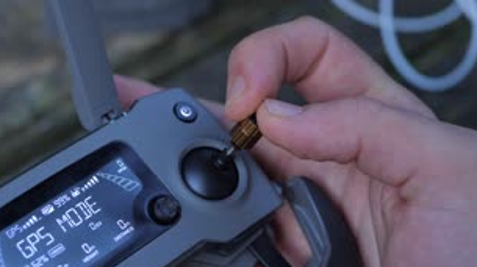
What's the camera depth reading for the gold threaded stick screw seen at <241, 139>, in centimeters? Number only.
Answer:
39.3
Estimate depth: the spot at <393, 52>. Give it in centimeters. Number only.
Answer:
49.7
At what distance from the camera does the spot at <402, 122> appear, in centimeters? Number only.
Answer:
38.1
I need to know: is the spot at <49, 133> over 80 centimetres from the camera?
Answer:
no
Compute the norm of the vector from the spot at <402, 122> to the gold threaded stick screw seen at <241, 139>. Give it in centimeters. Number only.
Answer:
5.1
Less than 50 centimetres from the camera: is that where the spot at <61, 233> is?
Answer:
yes
